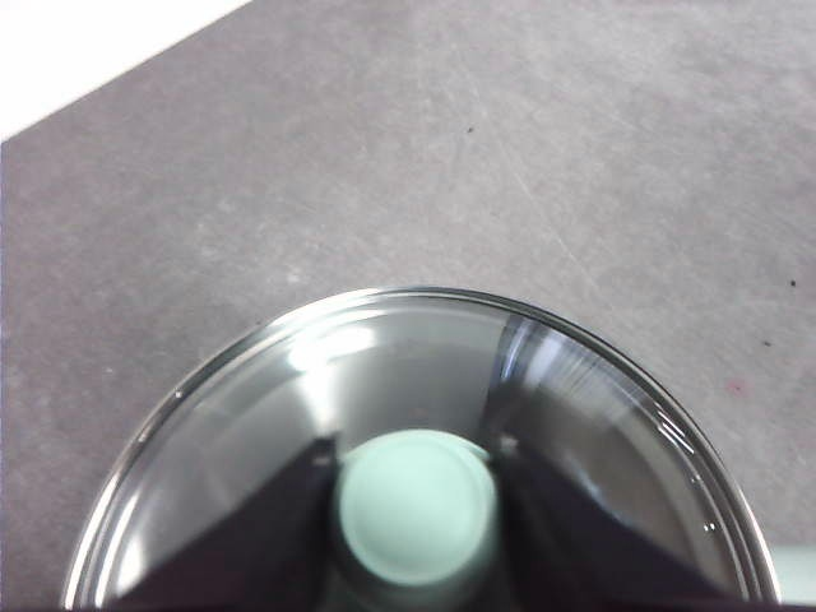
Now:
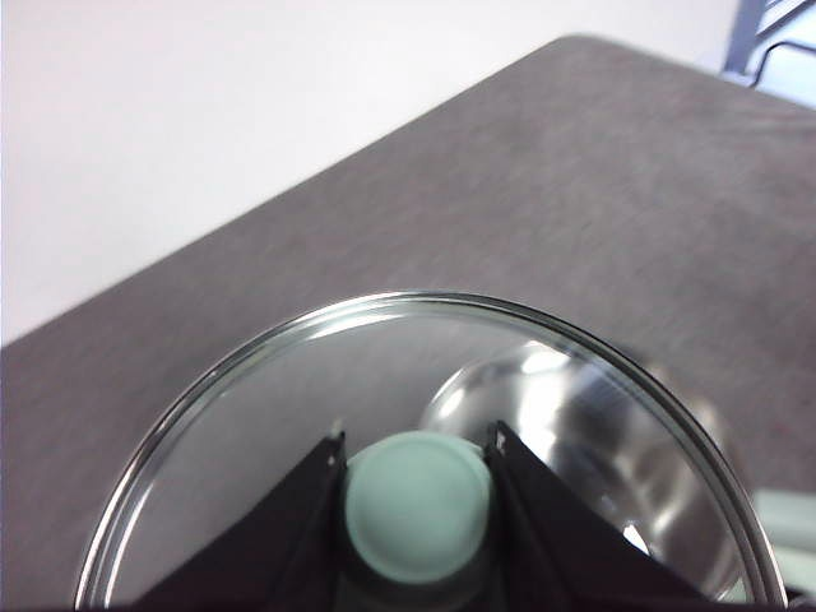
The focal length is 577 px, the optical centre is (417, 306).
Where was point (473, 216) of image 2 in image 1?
[321, 126]
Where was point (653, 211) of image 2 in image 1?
[554, 104]
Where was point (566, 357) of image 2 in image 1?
moved
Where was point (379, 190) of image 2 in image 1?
[190, 100]
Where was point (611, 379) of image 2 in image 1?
moved
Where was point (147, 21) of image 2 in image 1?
out of view
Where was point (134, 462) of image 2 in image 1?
moved
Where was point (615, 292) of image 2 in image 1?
[511, 216]
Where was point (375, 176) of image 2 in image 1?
[185, 81]
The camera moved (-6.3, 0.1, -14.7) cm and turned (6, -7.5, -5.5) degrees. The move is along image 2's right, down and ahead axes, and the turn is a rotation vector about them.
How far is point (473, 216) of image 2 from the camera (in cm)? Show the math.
In image 1: (321, 126)
Lens distortion: small
Corrected for the turn = (321, 126) rotated by (-6, 7.5, 5.5) degrees = (413, 188)
Shift in x = 413 - 473 = -60 px
Pixels from centre = 413 - 417 = -4 px
Depth = (focal length * move right - pixels from centre * move ahead) / shift = (577 * (-6.3) - (-4) * (-14.7)) / (-60) = (-3635.1 - 58.8) / (-60) = -3693.9 / (-60) = 61.6 cm
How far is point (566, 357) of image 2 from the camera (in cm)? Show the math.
In image 1: it moved, so can't triangulate
Estimated depth: about 17.2 cm
